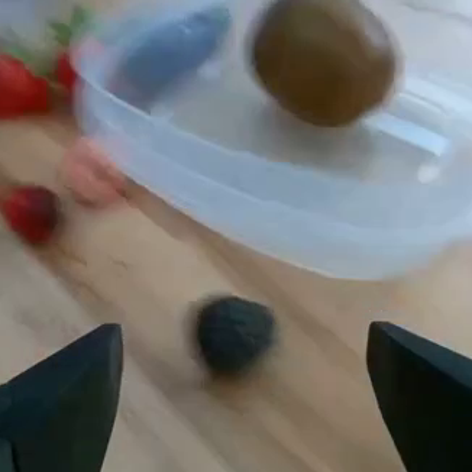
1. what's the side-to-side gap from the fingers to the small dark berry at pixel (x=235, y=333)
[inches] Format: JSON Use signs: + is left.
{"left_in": 0.1}
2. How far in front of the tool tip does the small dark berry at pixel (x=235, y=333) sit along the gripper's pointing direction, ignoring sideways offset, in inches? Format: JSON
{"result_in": 1.0}
